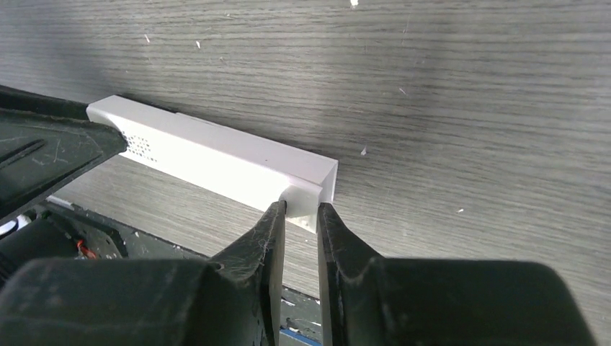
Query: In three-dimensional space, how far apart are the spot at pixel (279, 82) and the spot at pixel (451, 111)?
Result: ~7.3 centimetres
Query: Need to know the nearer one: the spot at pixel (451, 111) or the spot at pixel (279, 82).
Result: the spot at pixel (451, 111)
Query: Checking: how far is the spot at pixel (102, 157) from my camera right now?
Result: ~17.5 centimetres
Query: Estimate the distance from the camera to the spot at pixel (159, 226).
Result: ~27.5 centimetres
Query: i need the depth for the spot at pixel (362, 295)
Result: ~4.3 centimetres
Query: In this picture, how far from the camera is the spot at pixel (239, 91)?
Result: ~15.4 centimetres
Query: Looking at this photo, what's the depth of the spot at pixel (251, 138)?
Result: ~15.8 centimetres
